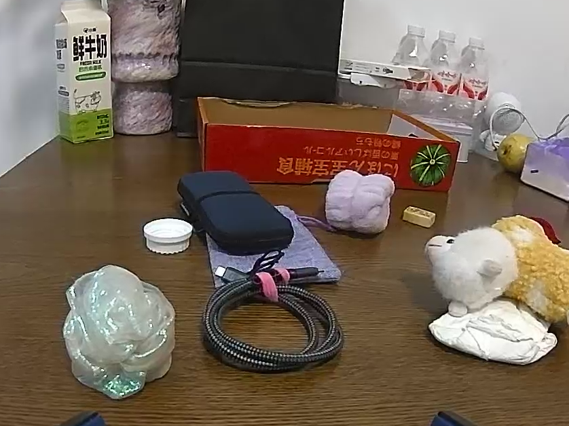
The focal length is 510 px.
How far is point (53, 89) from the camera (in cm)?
84.7
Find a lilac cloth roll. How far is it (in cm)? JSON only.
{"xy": [360, 202], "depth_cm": 45.1}
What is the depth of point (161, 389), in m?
0.273
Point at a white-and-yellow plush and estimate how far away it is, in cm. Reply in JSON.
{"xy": [509, 266], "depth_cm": 33.9}
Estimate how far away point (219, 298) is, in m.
0.323
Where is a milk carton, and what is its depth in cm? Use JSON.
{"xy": [85, 73], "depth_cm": 69.6}
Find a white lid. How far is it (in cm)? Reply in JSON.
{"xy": [168, 236], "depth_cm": 41.0}
